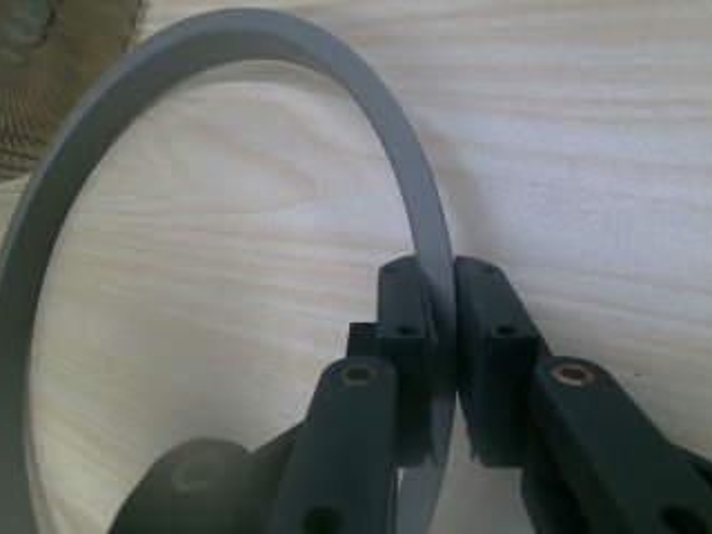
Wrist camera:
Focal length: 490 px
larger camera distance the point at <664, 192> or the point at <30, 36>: the point at <30, 36>
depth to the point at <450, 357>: 0.091 meters
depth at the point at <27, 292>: 0.216 meters
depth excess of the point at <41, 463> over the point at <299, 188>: 0.048 meters
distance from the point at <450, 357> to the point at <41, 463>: 0.195 meters
